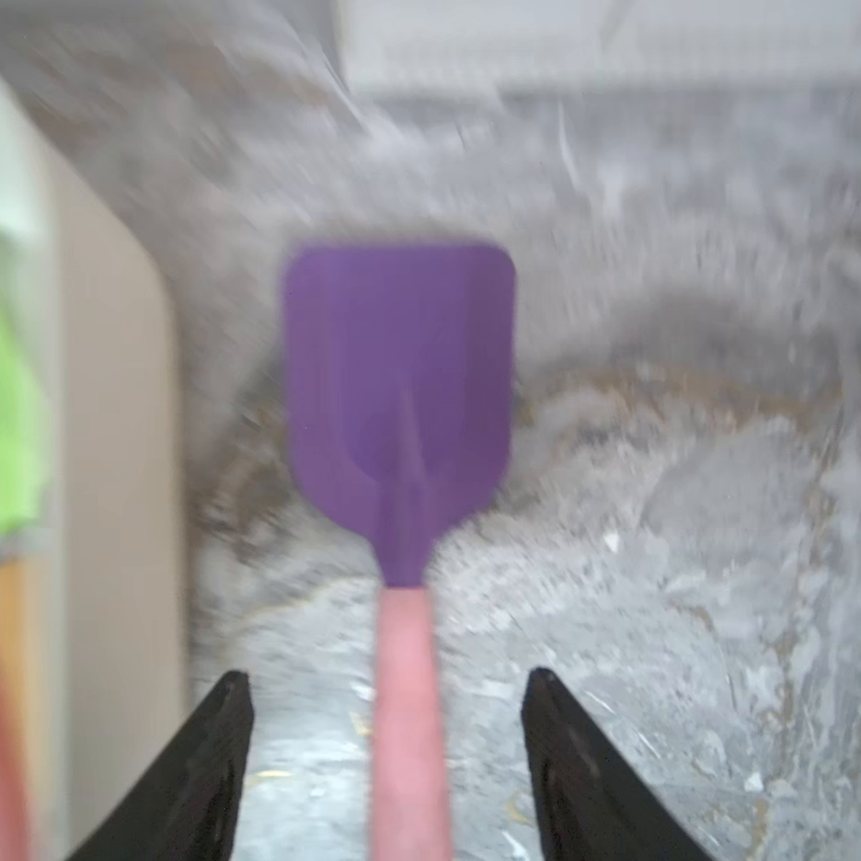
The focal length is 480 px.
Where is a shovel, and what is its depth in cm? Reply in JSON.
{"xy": [397, 315], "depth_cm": 15.8}
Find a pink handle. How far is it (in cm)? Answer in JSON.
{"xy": [412, 820], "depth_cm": 14.4}
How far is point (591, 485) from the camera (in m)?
0.162
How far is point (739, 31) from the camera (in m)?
0.162
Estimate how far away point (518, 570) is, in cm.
16.0
